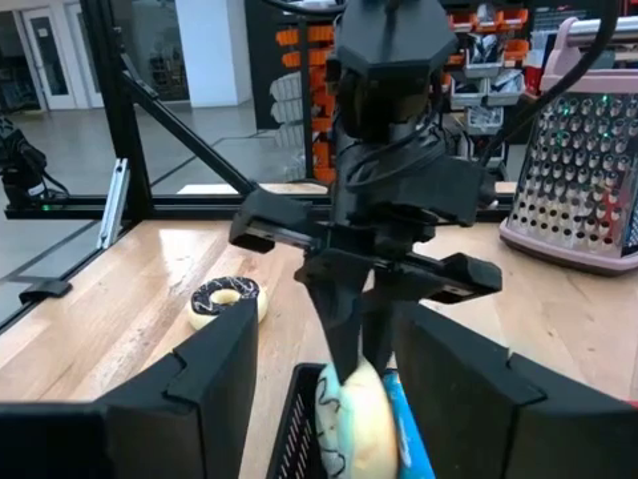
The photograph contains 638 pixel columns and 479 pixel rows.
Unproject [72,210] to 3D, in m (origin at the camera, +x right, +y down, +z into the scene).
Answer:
(-0.446, -0.052, 0.736)

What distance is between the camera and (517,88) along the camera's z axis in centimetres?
207.0

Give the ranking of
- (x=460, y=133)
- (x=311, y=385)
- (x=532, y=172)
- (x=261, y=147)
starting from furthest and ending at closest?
(x=261, y=147), (x=460, y=133), (x=532, y=172), (x=311, y=385)

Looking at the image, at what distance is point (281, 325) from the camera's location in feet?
1.43

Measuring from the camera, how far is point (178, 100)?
17.559 ft

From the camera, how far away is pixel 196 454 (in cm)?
5.6

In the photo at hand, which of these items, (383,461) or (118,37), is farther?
(118,37)

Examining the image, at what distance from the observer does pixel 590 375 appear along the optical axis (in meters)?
0.36

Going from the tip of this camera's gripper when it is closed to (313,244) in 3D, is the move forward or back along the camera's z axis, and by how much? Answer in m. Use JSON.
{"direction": "forward", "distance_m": 0.154}

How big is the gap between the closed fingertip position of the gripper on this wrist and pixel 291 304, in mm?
367

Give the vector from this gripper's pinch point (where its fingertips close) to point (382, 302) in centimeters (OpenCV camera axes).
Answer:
(3.9, 2.2, 17.3)

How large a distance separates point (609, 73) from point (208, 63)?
528.9 centimetres

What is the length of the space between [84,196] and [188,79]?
16.201 ft

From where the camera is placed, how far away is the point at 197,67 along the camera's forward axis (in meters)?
5.10

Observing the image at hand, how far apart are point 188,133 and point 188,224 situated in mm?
146

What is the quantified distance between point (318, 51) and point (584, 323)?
2.41 metres

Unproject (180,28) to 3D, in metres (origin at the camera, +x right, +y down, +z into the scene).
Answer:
(-1.663, -2.514, 4.978)

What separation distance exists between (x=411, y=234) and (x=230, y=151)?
12.219 feet

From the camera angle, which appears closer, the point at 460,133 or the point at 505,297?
the point at 505,297

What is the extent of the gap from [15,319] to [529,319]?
1.807 feet

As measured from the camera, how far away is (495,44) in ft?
6.61

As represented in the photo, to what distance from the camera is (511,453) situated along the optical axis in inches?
2.45

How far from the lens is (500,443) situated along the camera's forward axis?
0.07 m

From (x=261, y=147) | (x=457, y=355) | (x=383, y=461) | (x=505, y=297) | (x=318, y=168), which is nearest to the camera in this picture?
(x=457, y=355)

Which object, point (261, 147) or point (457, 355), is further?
point (261, 147)

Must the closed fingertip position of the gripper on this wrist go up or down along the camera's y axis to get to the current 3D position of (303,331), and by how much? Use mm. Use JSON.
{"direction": "down", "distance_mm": 73}

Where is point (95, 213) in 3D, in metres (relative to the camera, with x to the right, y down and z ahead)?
(-0.398, -0.046, 0.727)
